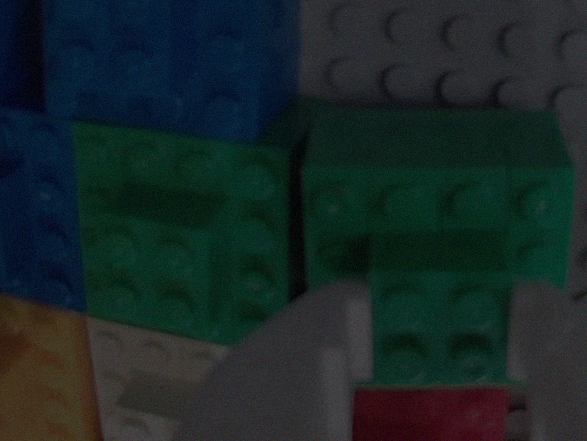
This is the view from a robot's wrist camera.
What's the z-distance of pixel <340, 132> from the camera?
120 millimeters
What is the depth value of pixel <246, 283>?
128 millimeters
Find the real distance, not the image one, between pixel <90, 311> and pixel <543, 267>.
64 millimeters
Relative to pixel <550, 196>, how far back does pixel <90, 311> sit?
28 millimeters
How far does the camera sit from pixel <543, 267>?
111 millimeters
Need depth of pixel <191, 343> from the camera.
135 millimeters
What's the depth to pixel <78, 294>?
136 millimeters
